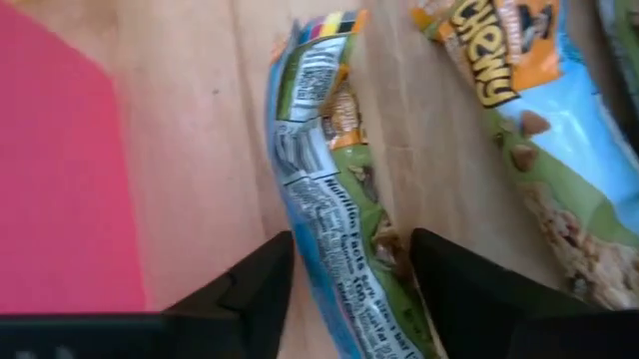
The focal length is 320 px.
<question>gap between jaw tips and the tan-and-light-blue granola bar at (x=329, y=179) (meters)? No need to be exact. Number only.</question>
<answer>0.04</answer>
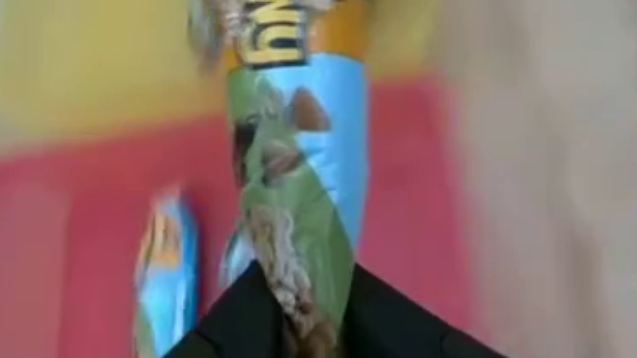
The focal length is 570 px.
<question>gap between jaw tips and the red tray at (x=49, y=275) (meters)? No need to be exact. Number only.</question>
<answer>0.28</answer>
